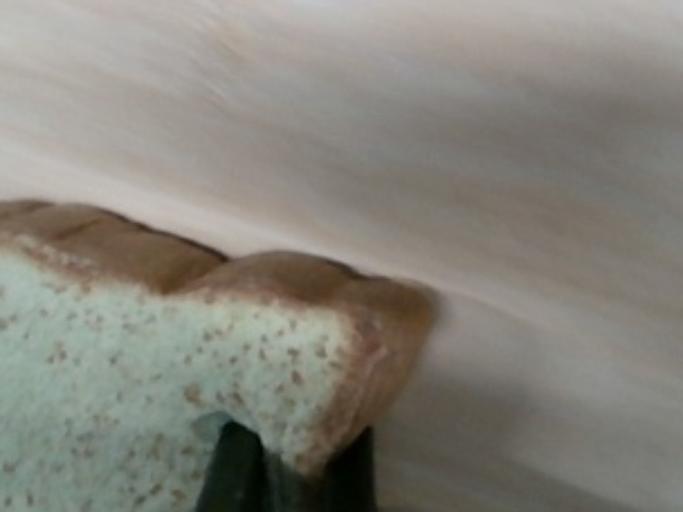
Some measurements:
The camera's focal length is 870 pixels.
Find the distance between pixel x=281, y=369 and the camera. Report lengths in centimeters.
Close to 15.1 cm.
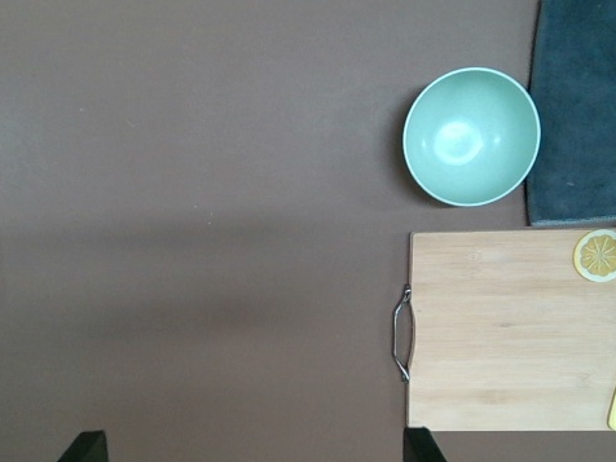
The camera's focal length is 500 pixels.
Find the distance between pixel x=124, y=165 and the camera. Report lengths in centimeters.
Close to 55.6 cm.
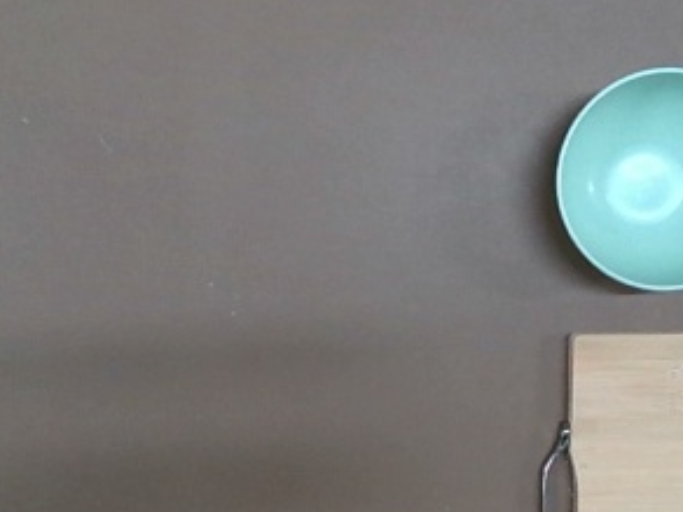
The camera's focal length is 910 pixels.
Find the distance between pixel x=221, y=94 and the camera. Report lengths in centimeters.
Close to 60.8 cm.
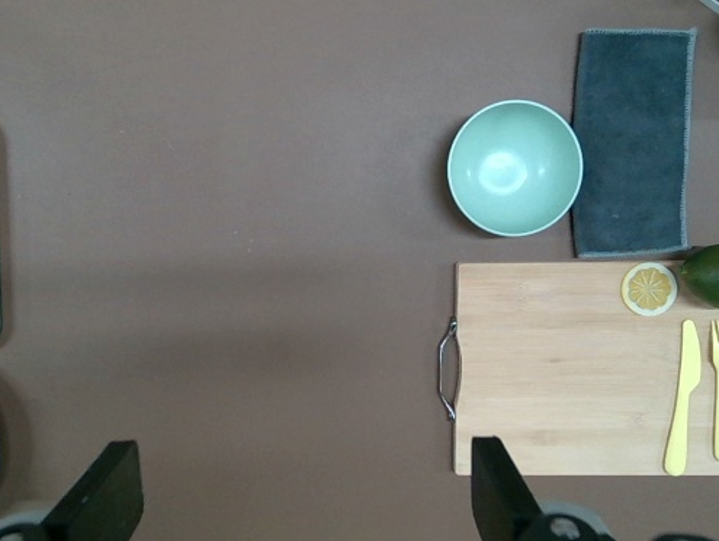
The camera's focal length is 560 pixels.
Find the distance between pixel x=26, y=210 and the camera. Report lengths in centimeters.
Close to 60.3 cm.
